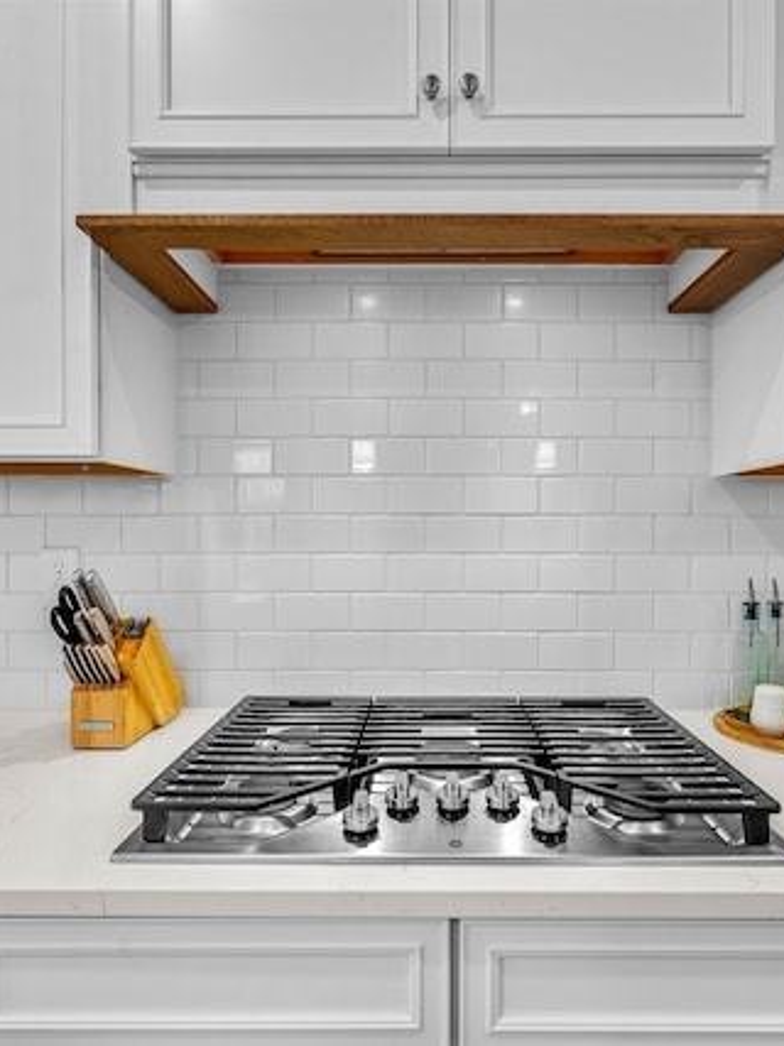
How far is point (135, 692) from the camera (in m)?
1.536
